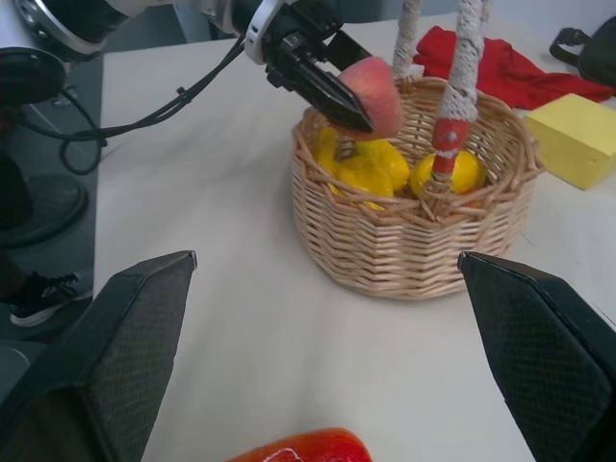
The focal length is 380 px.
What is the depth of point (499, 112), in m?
0.328
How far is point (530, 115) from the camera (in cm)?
42.3
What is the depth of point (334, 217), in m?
0.273
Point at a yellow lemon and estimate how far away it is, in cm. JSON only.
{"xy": [381, 151], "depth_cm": 36.6}
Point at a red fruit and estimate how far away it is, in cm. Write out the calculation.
Location: (369, 77)
Endpoints: (369, 139), (373, 56)
Span in pixels = √((373 − 369)² + (139 − 56)²) = 83 px
True span ≈ 5.5 cm
Distance = focal length × true span / span in pixels = 380 × 5.5 / 83 = 25.2 cm
